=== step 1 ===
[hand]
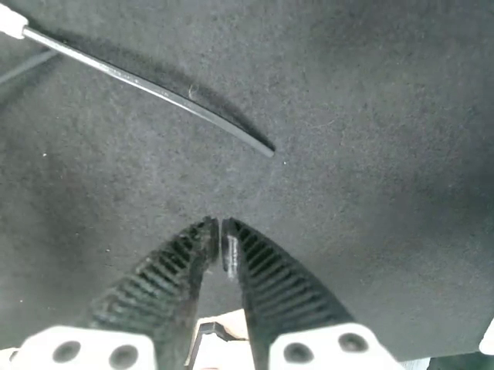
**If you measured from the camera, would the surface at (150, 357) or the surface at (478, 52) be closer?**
The surface at (150, 357).

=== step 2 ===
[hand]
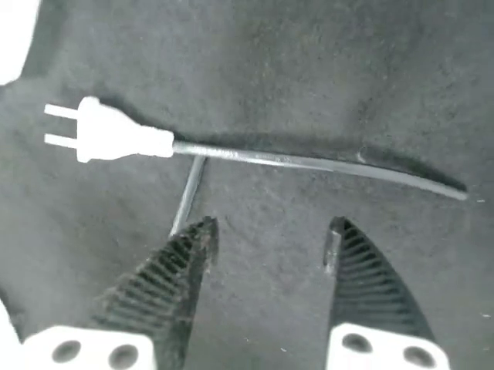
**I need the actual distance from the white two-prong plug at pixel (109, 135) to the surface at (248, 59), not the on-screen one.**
About 6.8 cm.

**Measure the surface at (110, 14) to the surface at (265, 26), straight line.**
About 6.0 cm.

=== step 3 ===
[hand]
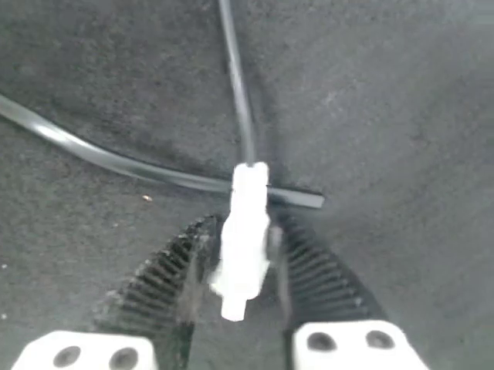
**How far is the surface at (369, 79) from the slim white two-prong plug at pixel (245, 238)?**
About 6.4 cm.

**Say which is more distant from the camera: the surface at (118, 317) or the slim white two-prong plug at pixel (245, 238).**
The slim white two-prong plug at pixel (245, 238).

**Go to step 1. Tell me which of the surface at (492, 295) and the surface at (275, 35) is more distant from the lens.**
The surface at (492, 295).

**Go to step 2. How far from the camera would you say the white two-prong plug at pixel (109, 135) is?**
About 15.2 cm.

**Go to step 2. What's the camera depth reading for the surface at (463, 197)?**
About 15.6 cm.

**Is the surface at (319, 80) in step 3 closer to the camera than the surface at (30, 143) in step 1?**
Yes.

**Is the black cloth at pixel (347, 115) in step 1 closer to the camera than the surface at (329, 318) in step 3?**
No.

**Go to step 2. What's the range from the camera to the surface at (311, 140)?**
About 15.1 cm.

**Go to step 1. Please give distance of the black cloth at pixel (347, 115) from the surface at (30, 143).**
About 16.6 cm.

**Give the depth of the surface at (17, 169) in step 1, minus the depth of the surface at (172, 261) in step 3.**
9.5 cm.

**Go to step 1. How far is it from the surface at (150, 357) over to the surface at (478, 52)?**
About 17.5 cm.

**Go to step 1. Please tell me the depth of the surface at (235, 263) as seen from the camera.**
About 12.1 cm.

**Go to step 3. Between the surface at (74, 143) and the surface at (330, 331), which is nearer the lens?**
The surface at (330, 331).

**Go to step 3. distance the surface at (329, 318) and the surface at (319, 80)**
About 6.9 cm.

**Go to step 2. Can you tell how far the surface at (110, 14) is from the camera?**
About 13.7 cm.

